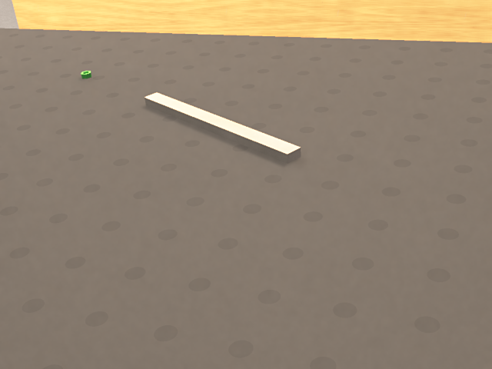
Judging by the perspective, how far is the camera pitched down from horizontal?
29 deg
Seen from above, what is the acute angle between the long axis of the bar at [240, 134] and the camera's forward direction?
39 deg
